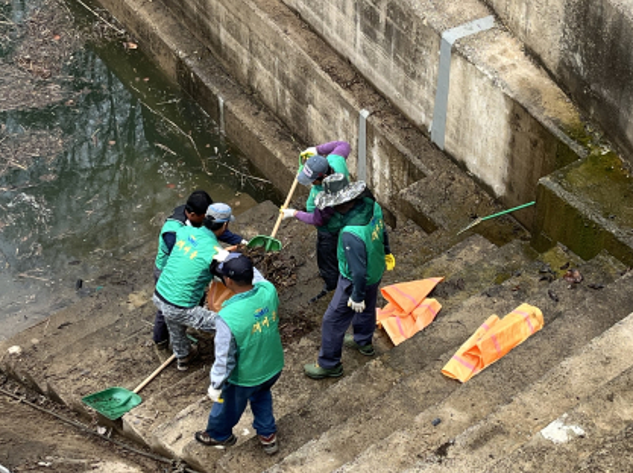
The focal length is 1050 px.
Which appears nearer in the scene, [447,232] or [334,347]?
[334,347]

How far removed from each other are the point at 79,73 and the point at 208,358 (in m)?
5.23

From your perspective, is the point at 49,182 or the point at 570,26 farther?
the point at 49,182

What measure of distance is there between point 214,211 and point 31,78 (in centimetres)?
543

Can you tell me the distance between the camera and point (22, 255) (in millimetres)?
9512

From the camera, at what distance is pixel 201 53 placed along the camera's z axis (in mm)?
11522

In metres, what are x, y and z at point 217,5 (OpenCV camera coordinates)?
(-1.03, -2.42, 11.05)

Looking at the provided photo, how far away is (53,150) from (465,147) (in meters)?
4.33

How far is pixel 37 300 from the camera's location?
29.8 feet

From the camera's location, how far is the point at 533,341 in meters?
6.54

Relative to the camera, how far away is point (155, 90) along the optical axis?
11718mm

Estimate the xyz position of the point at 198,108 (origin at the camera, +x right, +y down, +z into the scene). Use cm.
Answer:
(-129, -140, 1152)

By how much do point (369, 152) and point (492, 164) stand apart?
1.43m

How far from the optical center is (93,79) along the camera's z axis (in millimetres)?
11656

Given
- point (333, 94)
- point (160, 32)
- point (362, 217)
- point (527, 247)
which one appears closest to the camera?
point (362, 217)

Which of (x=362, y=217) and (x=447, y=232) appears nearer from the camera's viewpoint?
(x=362, y=217)

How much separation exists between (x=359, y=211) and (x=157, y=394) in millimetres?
1848

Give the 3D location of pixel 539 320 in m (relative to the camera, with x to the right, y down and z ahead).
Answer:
(1.48, 0.56, 6.90)

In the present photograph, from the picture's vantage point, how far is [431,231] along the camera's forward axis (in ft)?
28.6

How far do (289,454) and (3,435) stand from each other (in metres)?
1.96

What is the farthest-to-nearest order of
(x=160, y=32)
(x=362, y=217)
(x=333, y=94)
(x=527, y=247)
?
(x=160, y=32)
(x=333, y=94)
(x=527, y=247)
(x=362, y=217)

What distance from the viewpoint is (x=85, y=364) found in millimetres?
7805

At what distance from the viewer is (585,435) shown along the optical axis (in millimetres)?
5363
